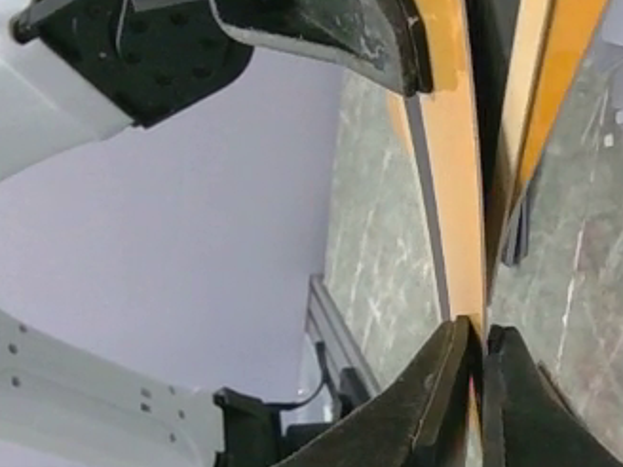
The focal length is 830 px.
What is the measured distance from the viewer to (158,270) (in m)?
0.893

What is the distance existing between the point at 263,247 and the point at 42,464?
0.310 metres

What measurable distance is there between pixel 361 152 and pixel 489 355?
62.4cm

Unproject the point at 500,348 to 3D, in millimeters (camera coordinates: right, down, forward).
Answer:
(29, 18, 125)

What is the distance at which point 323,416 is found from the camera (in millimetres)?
736

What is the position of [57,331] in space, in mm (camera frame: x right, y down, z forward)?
(-242, 97, 896)

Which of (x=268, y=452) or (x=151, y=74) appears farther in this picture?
(x=268, y=452)

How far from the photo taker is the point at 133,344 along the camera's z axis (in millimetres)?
917

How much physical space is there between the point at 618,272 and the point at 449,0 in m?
0.223

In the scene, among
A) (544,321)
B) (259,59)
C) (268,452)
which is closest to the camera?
(544,321)

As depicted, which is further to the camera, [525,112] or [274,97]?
[274,97]

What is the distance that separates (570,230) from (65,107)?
0.686 feet

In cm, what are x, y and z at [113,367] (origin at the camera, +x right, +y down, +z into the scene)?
(-11.8, 8.4, 55.5)

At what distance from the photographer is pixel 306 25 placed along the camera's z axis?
0.591 feet

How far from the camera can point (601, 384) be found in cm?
32.8

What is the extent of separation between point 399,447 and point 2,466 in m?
0.917

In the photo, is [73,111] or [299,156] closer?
[73,111]

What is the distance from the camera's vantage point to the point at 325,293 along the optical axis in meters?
0.866

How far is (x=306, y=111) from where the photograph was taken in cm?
85.6

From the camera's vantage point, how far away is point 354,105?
76.6 cm

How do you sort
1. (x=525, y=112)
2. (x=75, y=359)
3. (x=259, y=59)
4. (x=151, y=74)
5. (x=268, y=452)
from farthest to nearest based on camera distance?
(x=259, y=59) > (x=268, y=452) > (x=75, y=359) > (x=151, y=74) > (x=525, y=112)

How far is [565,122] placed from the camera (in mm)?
366

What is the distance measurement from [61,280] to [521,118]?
813 mm
